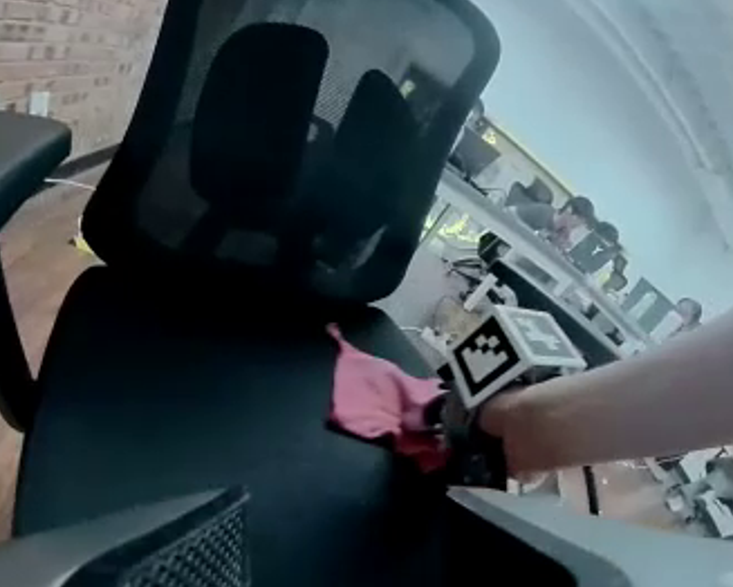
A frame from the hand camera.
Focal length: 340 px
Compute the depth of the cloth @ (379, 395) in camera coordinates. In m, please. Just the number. 0.395
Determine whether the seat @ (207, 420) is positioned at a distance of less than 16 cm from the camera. no
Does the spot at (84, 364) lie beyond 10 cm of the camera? yes
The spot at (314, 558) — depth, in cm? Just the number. 21.0
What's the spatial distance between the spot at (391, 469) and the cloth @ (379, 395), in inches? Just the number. 3.8
